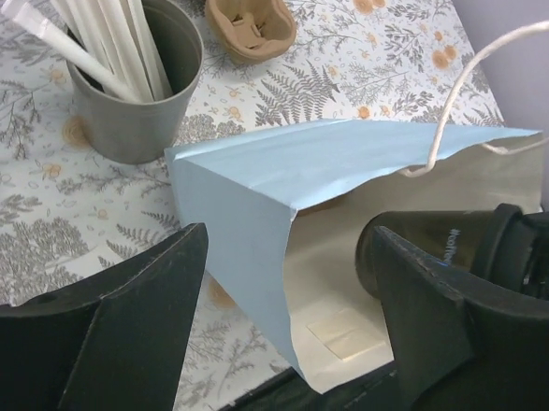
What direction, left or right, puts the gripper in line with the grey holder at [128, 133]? Aligning the TCP with the grey holder at [128, 133] requires a shift to the left.
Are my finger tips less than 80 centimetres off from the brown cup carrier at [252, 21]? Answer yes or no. yes
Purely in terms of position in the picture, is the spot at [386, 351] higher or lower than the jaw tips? In the picture, the spot at [386, 351] appears lower than the jaw tips.
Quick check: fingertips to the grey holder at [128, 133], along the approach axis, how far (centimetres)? The approach-axis offset between the TCP and the grey holder at [128, 133] is 16.8 centimetres.
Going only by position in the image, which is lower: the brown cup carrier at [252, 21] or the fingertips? In the image, the fingertips appear lower than the brown cup carrier at [252, 21].
